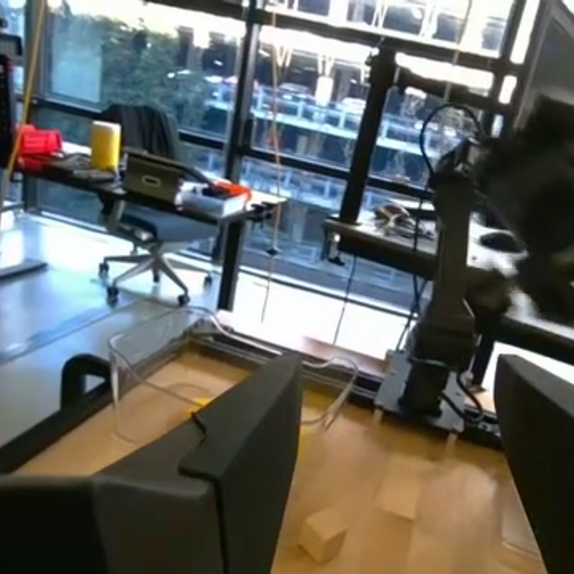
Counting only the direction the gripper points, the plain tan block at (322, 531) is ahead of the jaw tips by 28 centimeters.
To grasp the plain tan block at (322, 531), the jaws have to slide left.
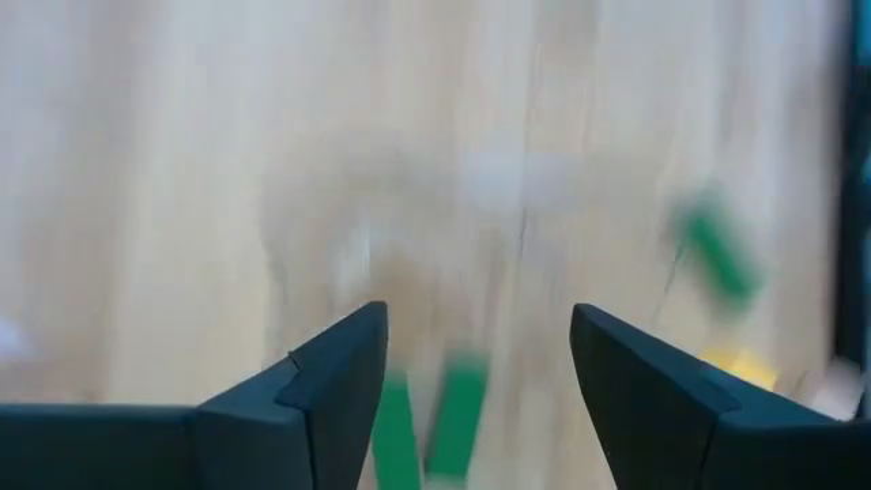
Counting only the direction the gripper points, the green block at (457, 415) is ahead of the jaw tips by 13 centimeters.
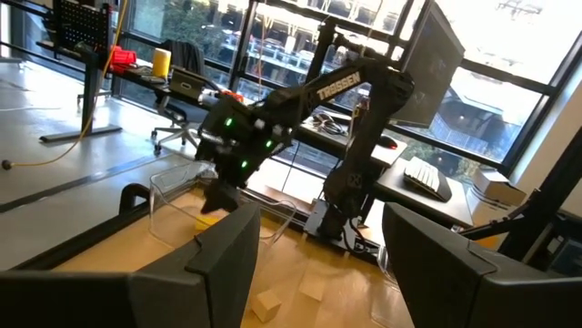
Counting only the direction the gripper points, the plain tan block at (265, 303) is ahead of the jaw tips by 26 centimeters.
